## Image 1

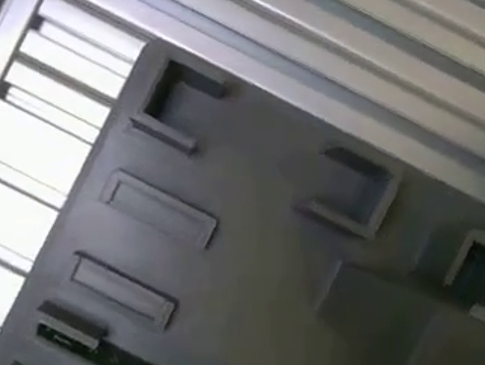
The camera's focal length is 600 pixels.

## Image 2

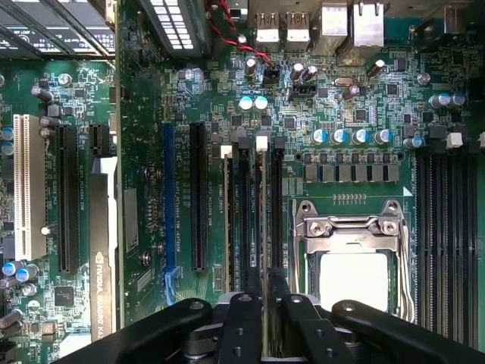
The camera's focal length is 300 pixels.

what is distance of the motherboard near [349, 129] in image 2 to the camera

190 millimeters

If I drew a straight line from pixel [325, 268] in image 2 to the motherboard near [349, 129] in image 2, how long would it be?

89 millimeters

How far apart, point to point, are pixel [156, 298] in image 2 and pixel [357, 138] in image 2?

151 millimeters

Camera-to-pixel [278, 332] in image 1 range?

311 millimeters

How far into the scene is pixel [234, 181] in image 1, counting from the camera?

311 millimeters

